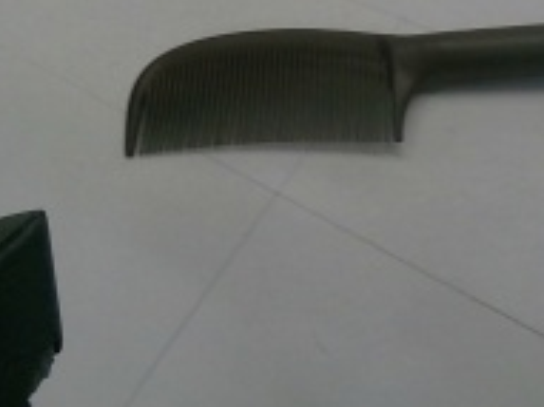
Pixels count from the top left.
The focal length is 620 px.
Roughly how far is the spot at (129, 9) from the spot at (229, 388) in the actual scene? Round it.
~17 centimetres
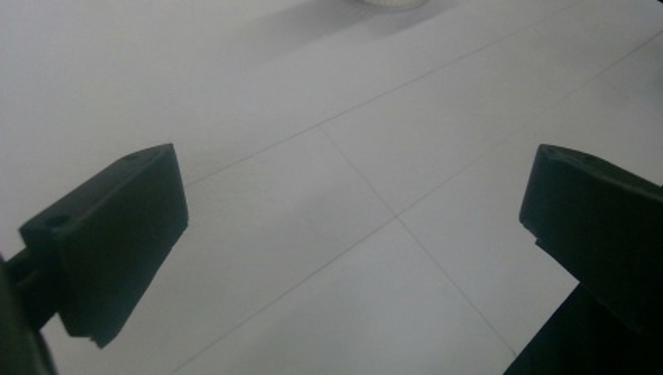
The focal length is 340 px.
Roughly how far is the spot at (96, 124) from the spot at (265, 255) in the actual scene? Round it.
~15 centimetres
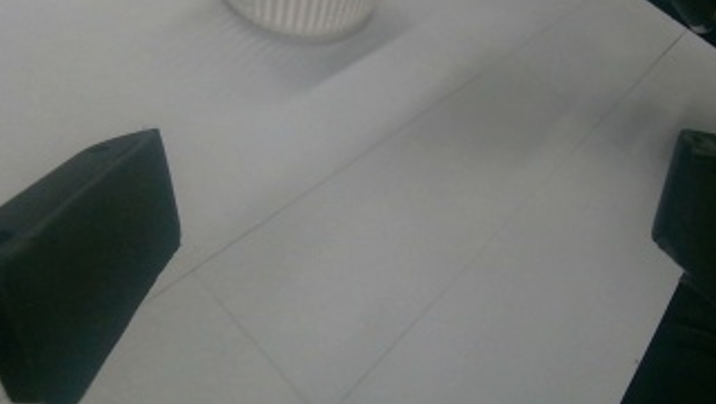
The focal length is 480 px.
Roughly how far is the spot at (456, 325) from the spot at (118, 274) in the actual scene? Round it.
~21 centimetres
